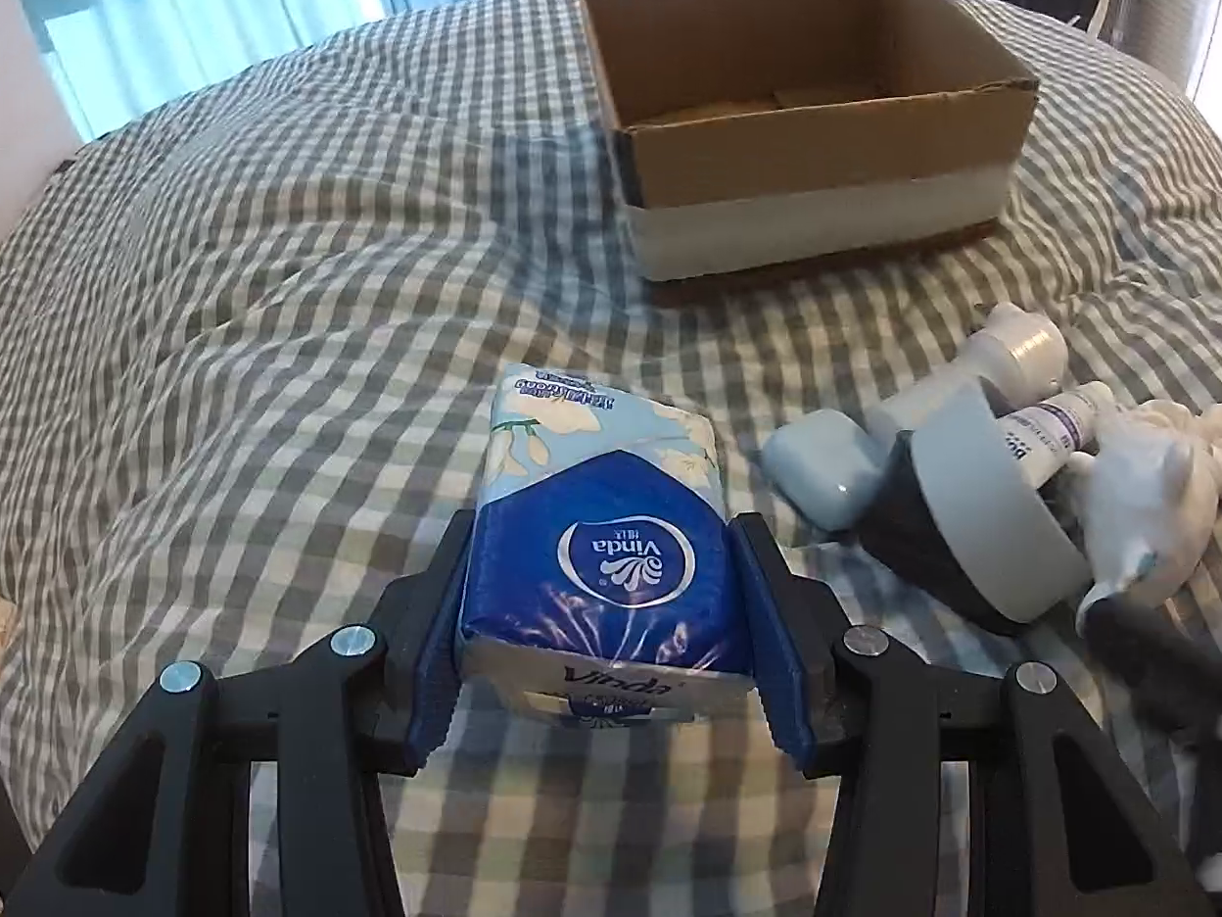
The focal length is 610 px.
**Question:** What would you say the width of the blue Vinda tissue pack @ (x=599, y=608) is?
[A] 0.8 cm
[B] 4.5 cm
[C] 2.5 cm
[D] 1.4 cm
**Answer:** B

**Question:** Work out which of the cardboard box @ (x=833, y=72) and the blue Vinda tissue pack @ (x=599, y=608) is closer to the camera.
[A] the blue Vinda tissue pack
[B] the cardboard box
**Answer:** A

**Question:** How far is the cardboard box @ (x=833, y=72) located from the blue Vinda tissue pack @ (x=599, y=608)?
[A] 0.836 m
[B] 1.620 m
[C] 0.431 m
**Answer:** C

